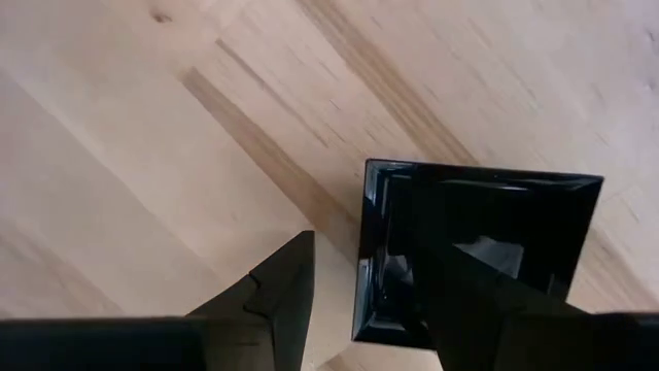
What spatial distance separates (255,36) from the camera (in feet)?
0.330

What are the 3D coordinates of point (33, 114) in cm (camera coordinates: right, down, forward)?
(-10.6, -2.4, 11.6)

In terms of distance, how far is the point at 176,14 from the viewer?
3.97 inches

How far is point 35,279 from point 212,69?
0.120 meters

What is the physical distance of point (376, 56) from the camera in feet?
0.325

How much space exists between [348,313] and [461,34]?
0.337 ft

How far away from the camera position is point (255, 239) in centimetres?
12.2

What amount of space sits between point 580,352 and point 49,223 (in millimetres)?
167

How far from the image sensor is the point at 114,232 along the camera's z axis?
127 millimetres

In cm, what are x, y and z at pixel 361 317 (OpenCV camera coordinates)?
(0.9, 4.4, 11.1)

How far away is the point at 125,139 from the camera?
0.115m

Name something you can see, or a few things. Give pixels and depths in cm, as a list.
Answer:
- square plate [515,226]: 10.2 cm

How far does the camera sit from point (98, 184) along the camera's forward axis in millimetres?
122

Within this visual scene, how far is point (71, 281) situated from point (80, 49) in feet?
0.304

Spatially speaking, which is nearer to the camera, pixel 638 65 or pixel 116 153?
pixel 638 65

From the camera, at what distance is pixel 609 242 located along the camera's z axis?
109 millimetres
